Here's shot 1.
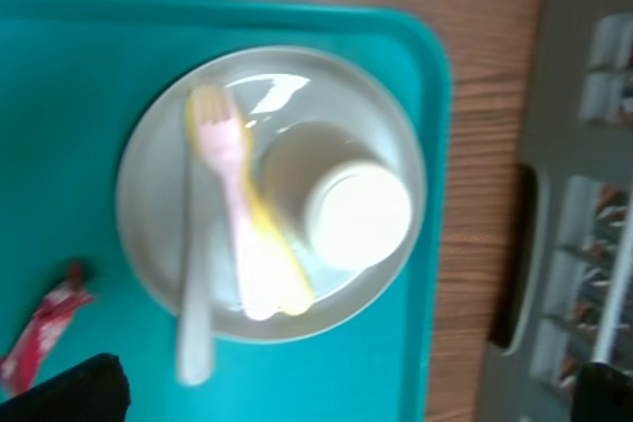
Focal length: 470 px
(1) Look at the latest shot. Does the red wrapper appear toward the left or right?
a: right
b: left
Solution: b: left
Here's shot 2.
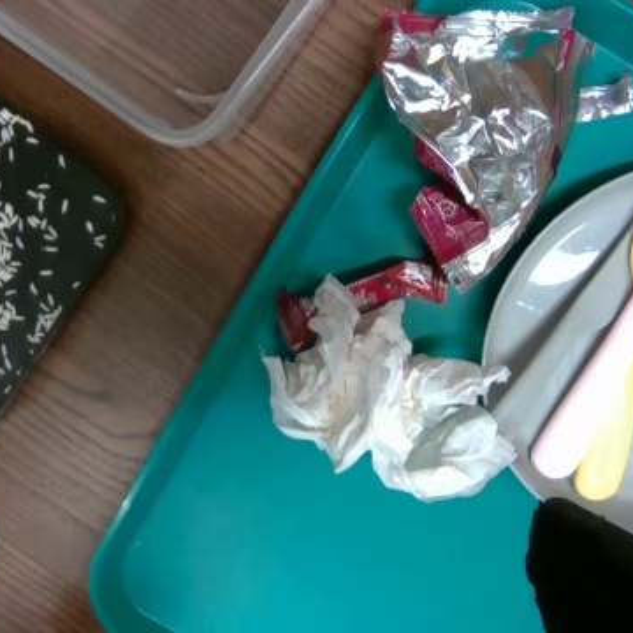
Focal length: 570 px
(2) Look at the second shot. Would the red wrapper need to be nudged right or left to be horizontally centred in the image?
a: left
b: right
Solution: a: left
